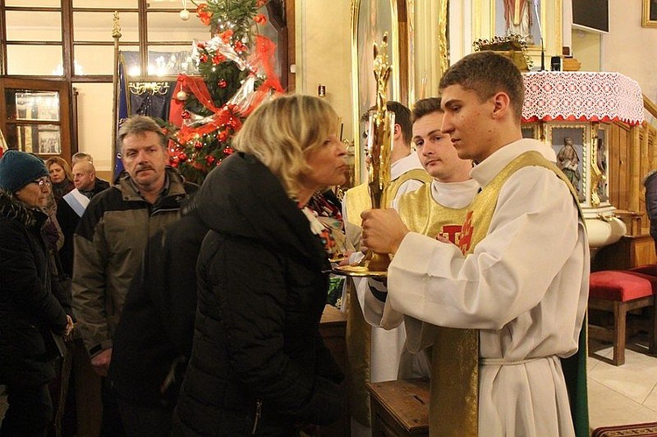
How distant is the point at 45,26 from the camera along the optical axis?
33.0ft

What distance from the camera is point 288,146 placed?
163cm

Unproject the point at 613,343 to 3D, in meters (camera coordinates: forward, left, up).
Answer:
(4.61, -2.03, -0.89)

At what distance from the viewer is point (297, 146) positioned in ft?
5.39

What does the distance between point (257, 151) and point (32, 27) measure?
9863 mm

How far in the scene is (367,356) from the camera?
320cm

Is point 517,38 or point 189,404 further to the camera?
point 517,38

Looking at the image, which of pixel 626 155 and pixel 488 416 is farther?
pixel 626 155

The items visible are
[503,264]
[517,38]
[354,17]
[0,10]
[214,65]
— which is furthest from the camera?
[0,10]

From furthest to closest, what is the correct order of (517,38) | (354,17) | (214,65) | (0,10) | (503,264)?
(0,10) > (354,17) > (214,65) > (517,38) > (503,264)

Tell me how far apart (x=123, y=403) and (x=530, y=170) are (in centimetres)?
145

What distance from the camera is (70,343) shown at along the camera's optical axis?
364cm

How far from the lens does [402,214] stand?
8.72 feet

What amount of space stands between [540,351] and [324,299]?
0.57 metres

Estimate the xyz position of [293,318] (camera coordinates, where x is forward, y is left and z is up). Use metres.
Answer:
(1.62, 0.09, -0.25)

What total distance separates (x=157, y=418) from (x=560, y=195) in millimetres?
1395

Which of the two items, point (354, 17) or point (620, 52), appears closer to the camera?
point (354, 17)

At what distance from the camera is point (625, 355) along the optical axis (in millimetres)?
4797

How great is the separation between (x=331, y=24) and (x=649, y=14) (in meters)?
5.50

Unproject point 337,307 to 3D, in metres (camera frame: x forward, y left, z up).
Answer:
(4.08, -0.06, -0.56)

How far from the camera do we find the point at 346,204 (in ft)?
11.2

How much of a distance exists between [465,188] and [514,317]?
105 cm

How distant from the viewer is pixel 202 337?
1.65 meters
